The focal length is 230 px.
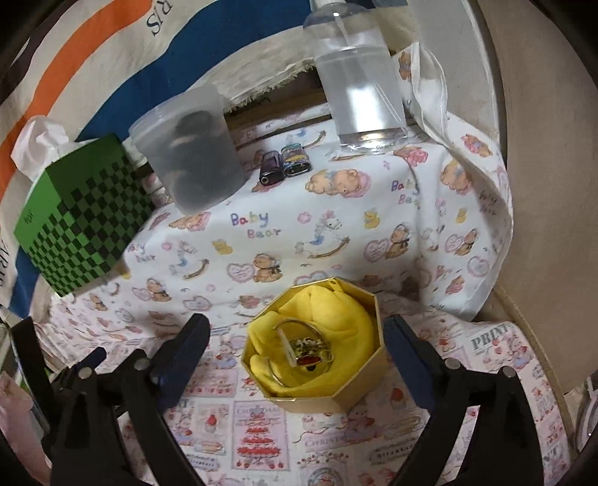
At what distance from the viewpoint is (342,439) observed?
0.433 feet

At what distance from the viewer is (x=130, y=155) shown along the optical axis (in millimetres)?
225

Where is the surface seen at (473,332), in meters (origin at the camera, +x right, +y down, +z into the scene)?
(0.173, 0.079, 0.165)

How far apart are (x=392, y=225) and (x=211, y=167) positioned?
17.0 centimetres

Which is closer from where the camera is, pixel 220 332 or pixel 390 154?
pixel 390 154

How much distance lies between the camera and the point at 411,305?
0.217m

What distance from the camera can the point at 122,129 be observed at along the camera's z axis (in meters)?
0.198

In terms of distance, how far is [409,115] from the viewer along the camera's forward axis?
170 millimetres

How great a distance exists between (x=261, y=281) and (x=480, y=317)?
0.308 metres

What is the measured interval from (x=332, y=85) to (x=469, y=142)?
0.138 metres

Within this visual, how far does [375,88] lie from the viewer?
0.157 metres

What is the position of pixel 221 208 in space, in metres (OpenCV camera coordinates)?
(-0.065, -0.037, 0.185)

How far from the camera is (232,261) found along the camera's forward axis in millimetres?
211

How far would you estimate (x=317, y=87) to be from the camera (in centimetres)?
26.5

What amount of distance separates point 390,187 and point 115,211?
11.24 inches

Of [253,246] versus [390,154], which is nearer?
[390,154]

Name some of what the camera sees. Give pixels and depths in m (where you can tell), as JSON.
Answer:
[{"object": "wall", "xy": [541, 168]}, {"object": "red stone", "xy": [308, 359], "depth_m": 0.183}, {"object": "frosted plastic container", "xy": [194, 149], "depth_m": 0.164}, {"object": "gold octagonal box", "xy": [350, 394], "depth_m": 0.138}, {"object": "clear pump bottle", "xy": [362, 93]}]

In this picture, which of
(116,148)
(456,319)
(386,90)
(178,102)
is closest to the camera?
(178,102)
